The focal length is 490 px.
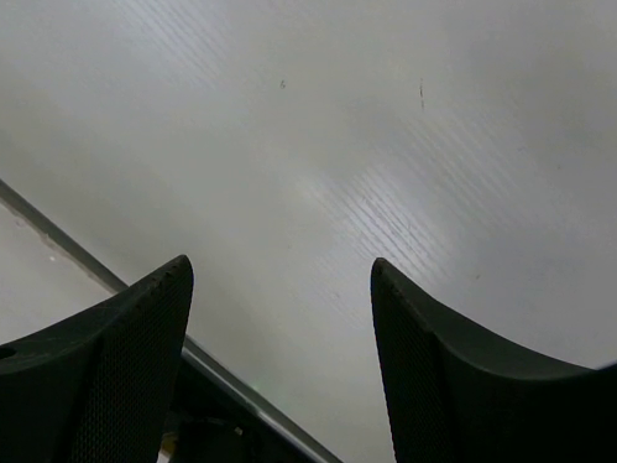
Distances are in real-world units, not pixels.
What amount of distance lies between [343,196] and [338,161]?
22mm

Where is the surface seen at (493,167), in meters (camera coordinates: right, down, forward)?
(0.097, -0.033, 0.254)

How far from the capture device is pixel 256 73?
252 millimetres

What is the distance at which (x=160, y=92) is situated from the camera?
269 millimetres

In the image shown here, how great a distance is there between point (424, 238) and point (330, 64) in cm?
11.3

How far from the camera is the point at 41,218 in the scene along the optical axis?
0.338 m

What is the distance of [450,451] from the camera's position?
70 mm

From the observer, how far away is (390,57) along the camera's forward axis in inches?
9.24

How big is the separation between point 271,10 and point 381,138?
0.086 m

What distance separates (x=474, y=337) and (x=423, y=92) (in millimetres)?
179

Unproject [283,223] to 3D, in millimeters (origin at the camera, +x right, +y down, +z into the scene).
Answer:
(-15, -5, 299)

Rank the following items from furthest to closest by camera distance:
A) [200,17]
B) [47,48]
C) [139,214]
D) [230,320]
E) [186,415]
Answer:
[186,415]
[230,320]
[139,214]
[47,48]
[200,17]

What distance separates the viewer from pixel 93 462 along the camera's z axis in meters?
0.080

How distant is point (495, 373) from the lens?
0.064 metres

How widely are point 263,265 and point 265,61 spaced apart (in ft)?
0.432

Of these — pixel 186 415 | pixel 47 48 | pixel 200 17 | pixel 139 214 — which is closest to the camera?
pixel 200 17

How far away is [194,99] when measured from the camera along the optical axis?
0.877ft

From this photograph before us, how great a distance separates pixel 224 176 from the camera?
0.950 ft

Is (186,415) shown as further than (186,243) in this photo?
Yes

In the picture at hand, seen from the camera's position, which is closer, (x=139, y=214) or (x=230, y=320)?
(x=139, y=214)

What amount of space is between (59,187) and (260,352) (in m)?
0.182

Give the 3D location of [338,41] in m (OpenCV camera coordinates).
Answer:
(0.015, -0.094, 0.235)

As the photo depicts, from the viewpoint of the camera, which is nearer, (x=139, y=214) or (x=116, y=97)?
(x=116, y=97)
